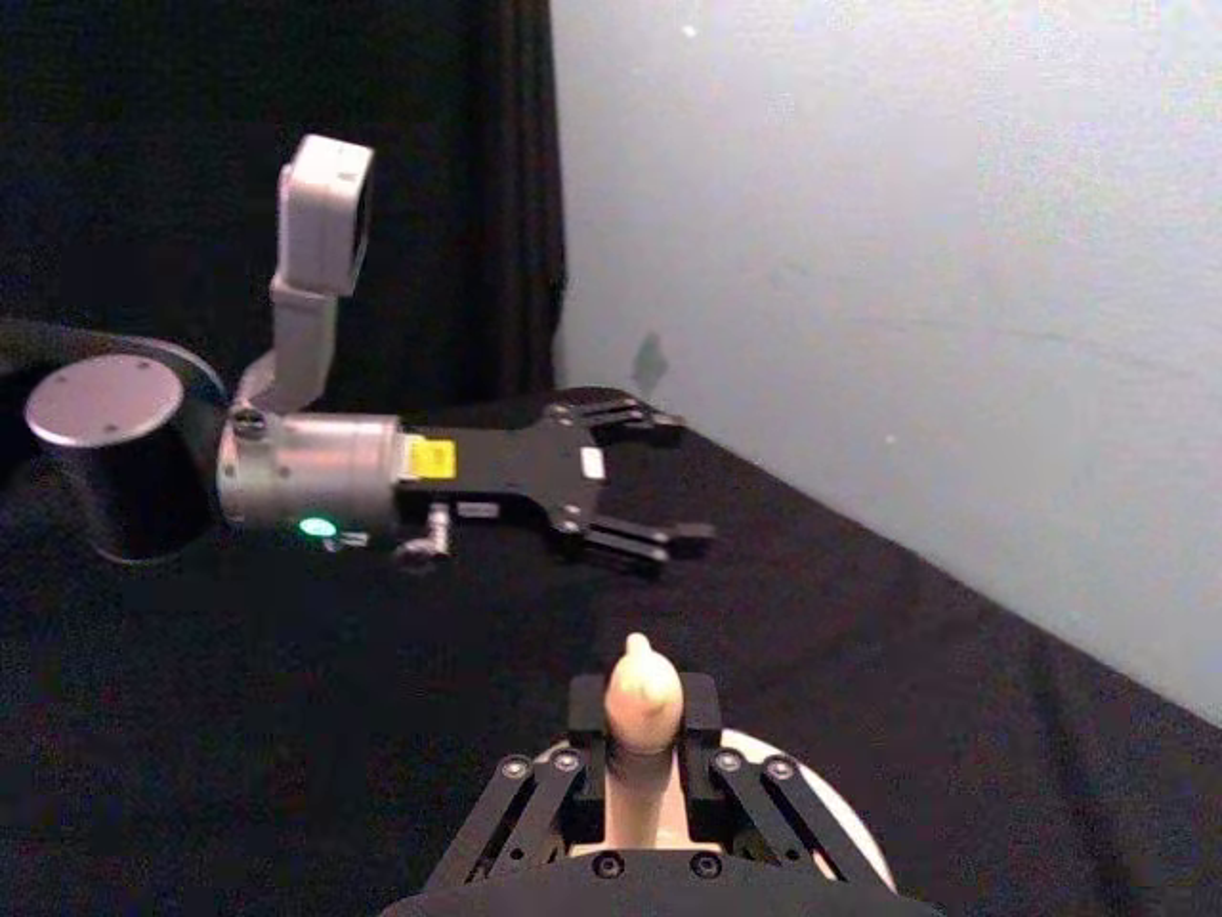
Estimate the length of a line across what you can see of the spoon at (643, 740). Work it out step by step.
Physical size ~ 1.2 cm
Endpoints: (611, 740), (673, 740)
Apparent size = 673 - 611 = 62 px
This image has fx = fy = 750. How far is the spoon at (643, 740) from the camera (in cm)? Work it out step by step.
Depth = focal length * physical size / apparent size = 750 * 1.2 / 62 = 14.5 cm
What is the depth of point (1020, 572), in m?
0.48
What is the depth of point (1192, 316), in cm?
37.6
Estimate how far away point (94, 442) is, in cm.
29.0
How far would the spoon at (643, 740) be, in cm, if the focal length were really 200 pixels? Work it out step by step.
Depth = focal length * physical size / apparent size = 200 * 1.2 / 62 = 3.9 cm
